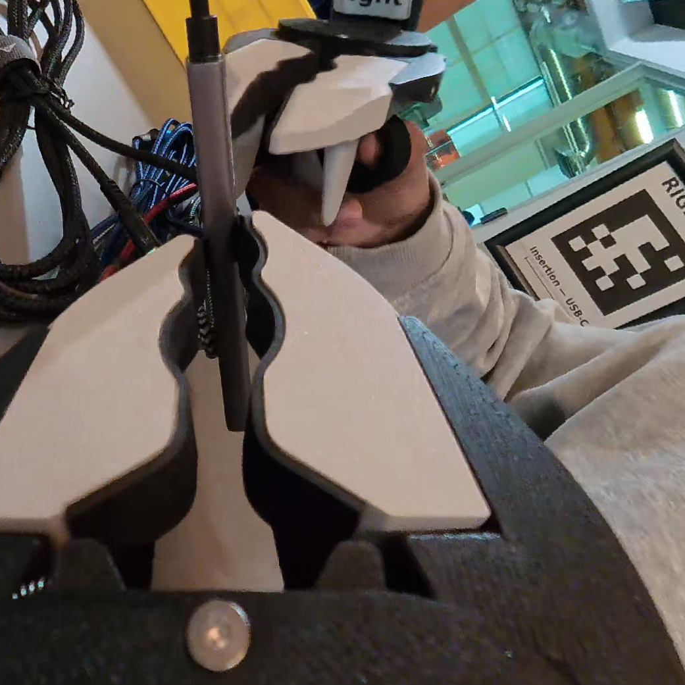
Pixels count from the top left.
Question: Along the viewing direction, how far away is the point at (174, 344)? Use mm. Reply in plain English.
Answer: The depth of the point at (174, 344) is 93 mm.

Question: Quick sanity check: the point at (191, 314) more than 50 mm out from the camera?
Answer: yes

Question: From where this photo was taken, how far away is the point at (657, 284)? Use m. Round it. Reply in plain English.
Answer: The range from the camera to the point at (657, 284) is 0.98 m.

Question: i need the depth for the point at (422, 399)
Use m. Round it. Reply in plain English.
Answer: The point at (422, 399) appears at a camera distance of 0.09 m.

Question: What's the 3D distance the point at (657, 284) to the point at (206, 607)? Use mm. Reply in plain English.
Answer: Taking depth into account, the point at (657, 284) and the point at (206, 607) are 1048 mm apart.

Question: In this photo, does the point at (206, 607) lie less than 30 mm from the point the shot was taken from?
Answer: no

